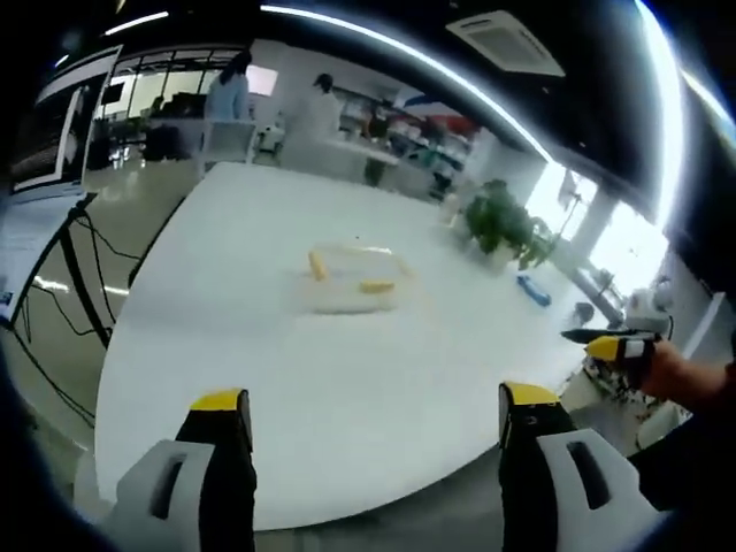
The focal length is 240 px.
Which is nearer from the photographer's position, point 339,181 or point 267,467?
point 267,467

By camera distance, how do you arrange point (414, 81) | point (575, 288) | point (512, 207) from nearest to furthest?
1. point (512, 207)
2. point (575, 288)
3. point (414, 81)

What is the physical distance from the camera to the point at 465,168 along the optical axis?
532.0 cm

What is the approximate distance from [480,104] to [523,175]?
7.082 ft

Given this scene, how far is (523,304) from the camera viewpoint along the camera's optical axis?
74.4 cm

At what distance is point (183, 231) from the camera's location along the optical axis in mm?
420

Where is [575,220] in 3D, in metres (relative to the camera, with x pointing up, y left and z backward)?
(1.006, -3.582, -3.175)

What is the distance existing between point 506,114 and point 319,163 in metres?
4.47

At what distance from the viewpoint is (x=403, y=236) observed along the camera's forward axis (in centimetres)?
81.8

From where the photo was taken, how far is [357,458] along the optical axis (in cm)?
22.5

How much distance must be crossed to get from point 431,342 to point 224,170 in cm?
98.7

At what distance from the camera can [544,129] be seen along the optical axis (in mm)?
3420

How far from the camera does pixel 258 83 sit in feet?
6.00

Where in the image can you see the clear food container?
(351,280)

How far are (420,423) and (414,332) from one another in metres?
0.18

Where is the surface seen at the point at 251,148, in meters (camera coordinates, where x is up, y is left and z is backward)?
(1.064, 1.031, -1.643)

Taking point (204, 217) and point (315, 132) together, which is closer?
point (204, 217)

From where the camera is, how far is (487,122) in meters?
4.50
